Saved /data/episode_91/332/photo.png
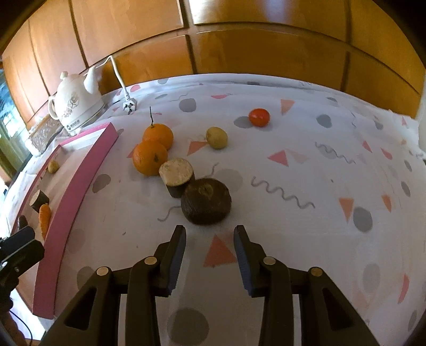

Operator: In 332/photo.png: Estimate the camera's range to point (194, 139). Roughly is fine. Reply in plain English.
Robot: Looks like 0.21 meters.
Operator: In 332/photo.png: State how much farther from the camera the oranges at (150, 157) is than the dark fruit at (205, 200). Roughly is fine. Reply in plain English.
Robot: Around 0.03 meters, I think.
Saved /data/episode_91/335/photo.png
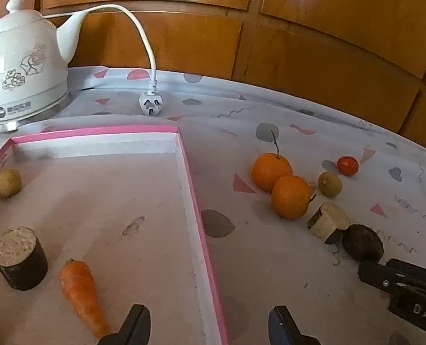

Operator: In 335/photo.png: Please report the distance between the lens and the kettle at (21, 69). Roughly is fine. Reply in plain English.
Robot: Approximately 0.28 meters.
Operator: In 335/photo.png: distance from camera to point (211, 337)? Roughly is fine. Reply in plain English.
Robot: Roughly 0.13 meters from the viewpoint.
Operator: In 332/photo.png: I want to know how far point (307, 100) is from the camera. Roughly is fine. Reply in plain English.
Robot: Approximately 0.26 meters.
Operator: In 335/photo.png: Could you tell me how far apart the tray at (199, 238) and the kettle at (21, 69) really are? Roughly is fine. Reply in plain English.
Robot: The distance is about 0.33 meters.
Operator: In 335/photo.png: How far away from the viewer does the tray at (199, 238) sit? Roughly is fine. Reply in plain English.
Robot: Its depth is about 0.17 meters.
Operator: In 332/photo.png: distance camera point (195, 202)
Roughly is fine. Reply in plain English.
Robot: That's 0.13 meters.
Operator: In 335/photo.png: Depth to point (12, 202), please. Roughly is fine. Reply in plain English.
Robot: Depth: 0.20 meters.
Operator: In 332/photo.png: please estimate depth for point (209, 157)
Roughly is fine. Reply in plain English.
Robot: Roughly 0.19 meters.
